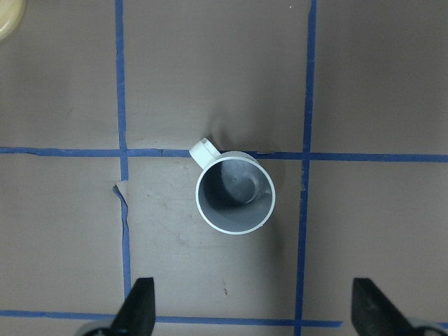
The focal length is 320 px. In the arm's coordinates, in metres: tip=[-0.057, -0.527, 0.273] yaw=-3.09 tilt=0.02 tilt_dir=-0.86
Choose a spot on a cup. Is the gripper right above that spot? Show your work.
Cup: at (235, 190)
Where the gripper would land: (239, 192)
Gap right in the picture ≈ -0.006 m
Gap up in the picture ≈ 0.003 m
Picture right, in the arm's axes = (cos(yaw), sin(yaw)) = (cos(-3.09), sin(-3.09)) = (-0.999, -0.052)
Picture up, in the arm's axes = (-sin(yaw), cos(yaw)) = (0.052, -0.999)
Move = gap right · picture right + gap up · picture up = -0.006 · (-0.999, -0.052) + 0.003 · (0.052, -0.999) = (0.006, -0.003) m
Target = tip + move = (-0.057, -0.527) + (0.006, -0.003) = (-0.051, -0.530) m
Distance to move = √(0.006² + (-0.003)²) = 0.007 m
Lined up (within 0.02 m)? 0.007 < 0.02, so yes
